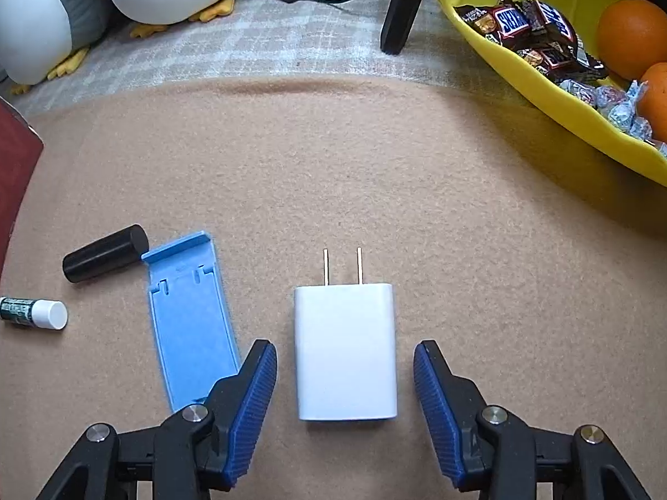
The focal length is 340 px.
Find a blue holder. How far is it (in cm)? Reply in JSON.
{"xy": [195, 343], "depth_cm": 13.2}
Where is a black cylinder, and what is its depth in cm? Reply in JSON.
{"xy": [121, 248], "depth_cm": 13.6}
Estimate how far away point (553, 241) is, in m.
0.142
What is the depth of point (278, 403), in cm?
12.7
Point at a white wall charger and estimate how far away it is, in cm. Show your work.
Location: (346, 378)
Endpoints: (295, 335), (394, 332)
Apparent span = √((394 − 295)² + (335 − 332)²) = 99 px
Actual span ≈ 3.4 cm
Depth = focal length × actual span ÷ apparent span = 340 × 3.4 ÷ 99 = 11.7 cm
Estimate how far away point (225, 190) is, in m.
0.158
